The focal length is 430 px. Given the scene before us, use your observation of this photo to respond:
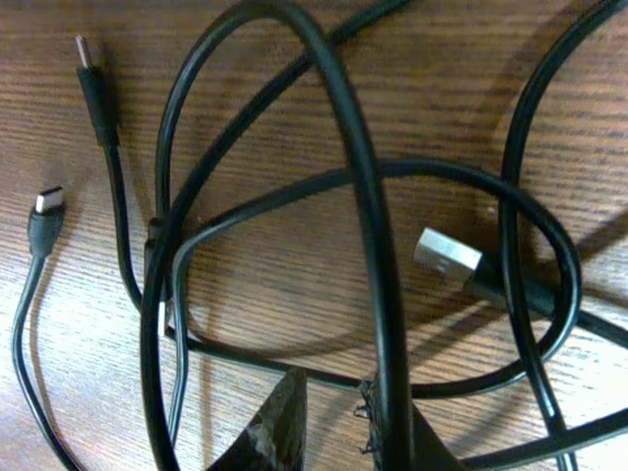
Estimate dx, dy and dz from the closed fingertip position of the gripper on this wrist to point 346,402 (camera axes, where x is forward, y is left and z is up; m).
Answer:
(0.027, -0.003, -0.013)

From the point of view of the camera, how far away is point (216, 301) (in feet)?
0.432

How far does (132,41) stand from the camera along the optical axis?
0.116 metres

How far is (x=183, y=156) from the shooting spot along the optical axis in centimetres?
12.0

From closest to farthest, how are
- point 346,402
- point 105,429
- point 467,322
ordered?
point 467,322 < point 346,402 < point 105,429

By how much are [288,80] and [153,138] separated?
4.8cm

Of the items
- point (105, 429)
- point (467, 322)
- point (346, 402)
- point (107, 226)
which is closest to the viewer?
point (467, 322)

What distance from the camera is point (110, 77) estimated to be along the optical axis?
0.404 feet

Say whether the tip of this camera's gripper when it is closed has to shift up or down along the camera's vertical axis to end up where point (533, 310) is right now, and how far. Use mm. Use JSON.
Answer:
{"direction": "up", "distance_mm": 18}

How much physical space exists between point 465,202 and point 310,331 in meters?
0.056

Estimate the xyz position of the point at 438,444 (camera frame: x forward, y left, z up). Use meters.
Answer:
(0.061, -0.018, -0.031)

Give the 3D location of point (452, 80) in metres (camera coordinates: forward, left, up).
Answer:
(0.085, -0.028, 0.032)

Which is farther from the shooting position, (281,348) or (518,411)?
(281,348)

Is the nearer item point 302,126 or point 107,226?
point 302,126

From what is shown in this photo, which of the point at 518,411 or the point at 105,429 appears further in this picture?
the point at 105,429

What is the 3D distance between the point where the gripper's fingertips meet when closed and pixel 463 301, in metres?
0.035

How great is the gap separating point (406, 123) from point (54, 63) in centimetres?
10.8

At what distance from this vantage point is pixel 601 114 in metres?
0.075

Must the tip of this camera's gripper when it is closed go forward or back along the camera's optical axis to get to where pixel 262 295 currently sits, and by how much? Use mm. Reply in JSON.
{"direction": "forward", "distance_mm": 28}

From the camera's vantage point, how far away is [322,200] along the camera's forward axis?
106 mm

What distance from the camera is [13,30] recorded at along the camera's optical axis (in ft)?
0.438

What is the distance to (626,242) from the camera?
3.12 inches

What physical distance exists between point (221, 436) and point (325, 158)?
0.351 feet

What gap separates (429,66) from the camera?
8.5cm

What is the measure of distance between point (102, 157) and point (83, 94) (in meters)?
0.019

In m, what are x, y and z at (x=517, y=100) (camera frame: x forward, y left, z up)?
(0.080, -0.040, 0.027)

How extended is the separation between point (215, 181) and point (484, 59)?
7.3 centimetres
